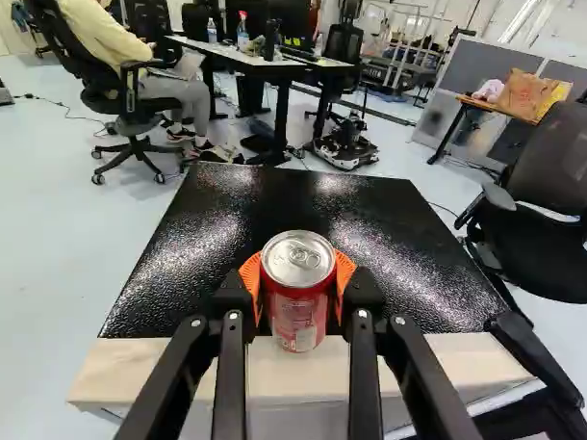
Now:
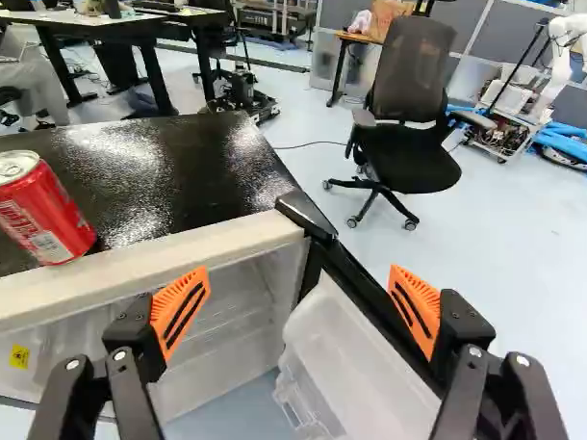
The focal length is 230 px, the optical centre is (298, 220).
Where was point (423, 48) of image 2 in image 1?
[581, 138]
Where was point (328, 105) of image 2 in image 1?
[429, 162]
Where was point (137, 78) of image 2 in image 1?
[260, 107]
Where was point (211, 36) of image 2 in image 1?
[333, 83]
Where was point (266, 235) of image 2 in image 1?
[490, 372]
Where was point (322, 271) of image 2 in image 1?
[542, 434]
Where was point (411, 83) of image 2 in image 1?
[561, 170]
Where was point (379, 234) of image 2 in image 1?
hidden
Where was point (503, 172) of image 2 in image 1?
out of view
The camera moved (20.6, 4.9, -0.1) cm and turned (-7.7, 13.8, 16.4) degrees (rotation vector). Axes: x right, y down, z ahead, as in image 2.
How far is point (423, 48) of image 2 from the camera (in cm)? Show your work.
In image 1: (581, 138)
Lens distortion: too large to triangulate
Estimated depth: about 110.7 cm
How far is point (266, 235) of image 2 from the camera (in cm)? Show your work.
In image 1: (490, 372)
Lens distortion: small
Without the rotation = (490, 372) rotated by (7.7, -13.8, -16.4) degrees = (426, 272)
Shift in x = 426 - 266 = 160 px
Pixels from centre = 426 - 298 = 128 px
Depth = (focal length * move right - pixels from centre * move ahead) / shift = (230 * 20.6 - 128 * (-0.1)) / 160 = (4738 - (-12.8)) / 160 = 4750.8 / 160 = 29.7 cm
